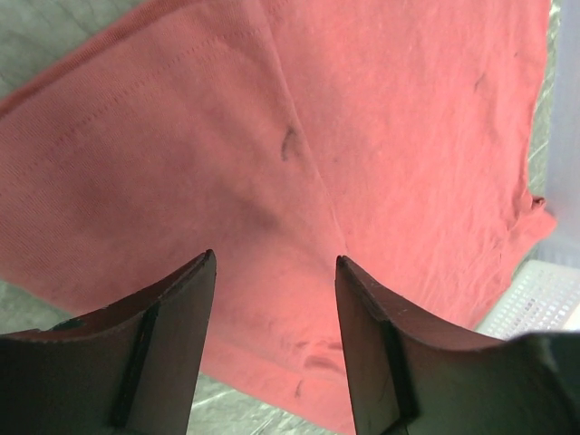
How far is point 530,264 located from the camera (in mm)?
630

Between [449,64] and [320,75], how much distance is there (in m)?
0.115

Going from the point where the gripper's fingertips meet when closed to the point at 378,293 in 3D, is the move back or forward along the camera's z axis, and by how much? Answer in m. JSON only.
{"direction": "back", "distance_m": 0.048}

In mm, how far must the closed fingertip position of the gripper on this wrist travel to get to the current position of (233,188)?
45

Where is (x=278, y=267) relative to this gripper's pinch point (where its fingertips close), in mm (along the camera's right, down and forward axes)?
(0, 12, 69)

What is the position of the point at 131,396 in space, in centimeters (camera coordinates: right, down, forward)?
(-3.2, 3.7, 7.3)

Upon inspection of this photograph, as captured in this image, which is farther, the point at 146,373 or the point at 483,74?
the point at 483,74

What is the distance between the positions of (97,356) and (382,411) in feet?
0.189

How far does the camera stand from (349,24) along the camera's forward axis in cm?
17.2

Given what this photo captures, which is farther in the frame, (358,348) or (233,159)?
(233,159)

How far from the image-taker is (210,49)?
5.41 inches

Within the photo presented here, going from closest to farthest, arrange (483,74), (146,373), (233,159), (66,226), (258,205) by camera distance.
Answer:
(146,373), (66,226), (233,159), (258,205), (483,74)

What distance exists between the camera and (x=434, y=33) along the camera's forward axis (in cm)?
21.2

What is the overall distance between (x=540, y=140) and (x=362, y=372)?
17.44 inches

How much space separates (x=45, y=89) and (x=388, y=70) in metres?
0.168

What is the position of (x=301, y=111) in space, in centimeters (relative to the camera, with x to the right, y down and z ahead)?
(0.6, -5.4, 17.7)

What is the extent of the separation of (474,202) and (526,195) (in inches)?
4.39

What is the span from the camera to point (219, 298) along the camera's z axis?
198 millimetres

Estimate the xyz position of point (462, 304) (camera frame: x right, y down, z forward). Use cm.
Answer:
(25.0, 12.2, 50.6)

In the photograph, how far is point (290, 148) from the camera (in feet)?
0.599

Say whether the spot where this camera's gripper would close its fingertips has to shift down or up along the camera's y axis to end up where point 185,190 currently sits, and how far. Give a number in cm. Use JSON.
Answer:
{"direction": "up", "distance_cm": 3.1}

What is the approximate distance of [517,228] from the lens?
0.456m

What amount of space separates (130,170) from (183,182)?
23 mm

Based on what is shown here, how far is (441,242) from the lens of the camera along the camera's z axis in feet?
1.181

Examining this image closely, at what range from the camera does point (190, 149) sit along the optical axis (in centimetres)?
15.0

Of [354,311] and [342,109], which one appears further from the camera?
[342,109]

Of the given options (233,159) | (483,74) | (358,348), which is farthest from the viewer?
(483,74)
